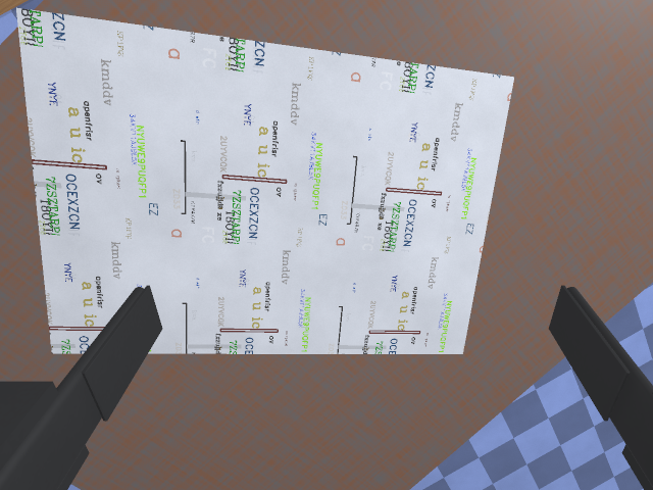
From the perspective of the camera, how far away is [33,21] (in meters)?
0.240

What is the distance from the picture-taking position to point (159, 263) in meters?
0.284

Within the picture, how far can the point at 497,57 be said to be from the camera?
26.8 cm

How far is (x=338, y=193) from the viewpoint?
28.2 cm

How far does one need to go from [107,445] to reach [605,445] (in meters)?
0.430

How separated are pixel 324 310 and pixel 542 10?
25.0 centimetres

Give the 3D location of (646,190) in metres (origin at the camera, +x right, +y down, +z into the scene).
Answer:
(0.248, -0.042, 0.305)

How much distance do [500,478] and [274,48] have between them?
401 mm

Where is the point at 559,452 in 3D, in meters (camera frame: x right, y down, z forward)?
(0.216, 0.193, 0.370)

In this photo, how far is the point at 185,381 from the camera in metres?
0.310

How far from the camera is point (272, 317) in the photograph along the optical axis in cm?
30.3

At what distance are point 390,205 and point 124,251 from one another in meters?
0.178

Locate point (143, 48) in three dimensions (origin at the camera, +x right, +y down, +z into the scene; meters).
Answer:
(-0.105, -0.114, 0.248)

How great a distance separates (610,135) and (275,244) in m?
0.255

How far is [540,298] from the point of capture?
0.322 m

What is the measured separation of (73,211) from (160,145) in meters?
0.068

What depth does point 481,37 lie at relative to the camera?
26.3 centimetres

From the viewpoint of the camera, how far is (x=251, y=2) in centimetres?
24.7
